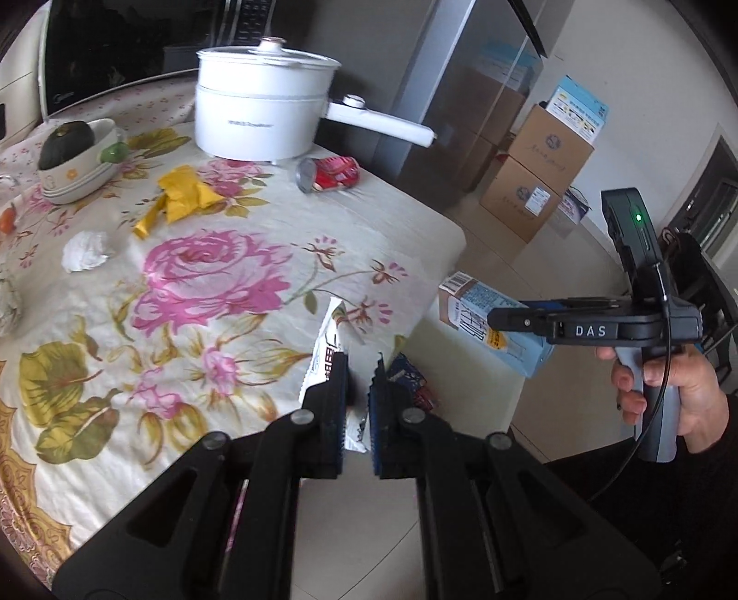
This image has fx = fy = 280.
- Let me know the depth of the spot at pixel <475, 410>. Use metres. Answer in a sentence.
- The distance from the camera to the spot at pixel <475, 410> is 0.408 metres.
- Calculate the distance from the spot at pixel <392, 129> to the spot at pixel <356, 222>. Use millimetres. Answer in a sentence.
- A string stretched from the spot at pixel <392, 129> to the spot at pixel <356, 222> would measure 215 millimetres.
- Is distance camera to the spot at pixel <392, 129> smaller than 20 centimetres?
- No
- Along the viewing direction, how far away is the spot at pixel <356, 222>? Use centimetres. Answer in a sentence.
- The range from the camera to the spot at pixel <356, 222> is 36.7 centimetres.
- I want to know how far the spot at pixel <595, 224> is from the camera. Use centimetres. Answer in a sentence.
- The spot at pixel <595, 224> lies at roughly 189.0 centimetres from the camera.
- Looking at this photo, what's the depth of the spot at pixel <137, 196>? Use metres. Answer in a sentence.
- The camera is separated from the spot at pixel <137, 196> by 0.285 metres.
